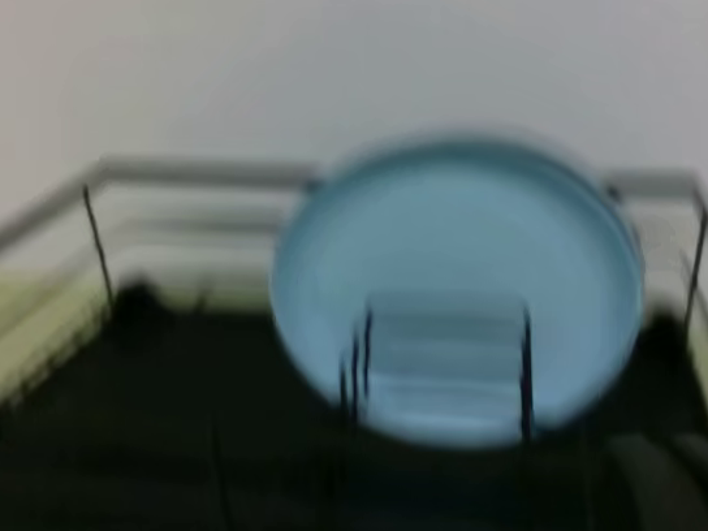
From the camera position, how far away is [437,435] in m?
0.395

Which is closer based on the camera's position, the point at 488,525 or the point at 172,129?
the point at 488,525

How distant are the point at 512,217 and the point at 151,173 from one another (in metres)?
0.268

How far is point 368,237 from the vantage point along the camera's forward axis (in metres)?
0.386

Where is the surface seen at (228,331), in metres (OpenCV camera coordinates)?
(-0.079, 0.041, 0.494)

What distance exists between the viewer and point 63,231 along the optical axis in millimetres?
562

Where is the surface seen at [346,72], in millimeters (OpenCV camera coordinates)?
(-4, -114, 473)

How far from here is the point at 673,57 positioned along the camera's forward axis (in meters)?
0.441

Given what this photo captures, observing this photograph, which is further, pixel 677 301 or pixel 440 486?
pixel 677 301

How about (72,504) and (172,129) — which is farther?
(172,129)

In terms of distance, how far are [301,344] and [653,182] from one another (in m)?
0.242

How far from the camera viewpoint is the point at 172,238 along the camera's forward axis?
0.545 meters

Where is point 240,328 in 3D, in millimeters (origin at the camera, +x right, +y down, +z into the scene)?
(-72, 40, 497)

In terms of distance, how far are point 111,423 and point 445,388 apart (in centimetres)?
17.1

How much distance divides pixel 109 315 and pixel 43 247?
0.107m

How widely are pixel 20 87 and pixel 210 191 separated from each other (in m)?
0.143

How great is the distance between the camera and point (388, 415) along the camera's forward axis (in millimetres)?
399

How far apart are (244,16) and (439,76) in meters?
0.121

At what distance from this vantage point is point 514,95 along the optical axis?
0.460m

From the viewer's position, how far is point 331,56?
0.472 meters

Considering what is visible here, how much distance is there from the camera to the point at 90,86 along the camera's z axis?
0.514 meters
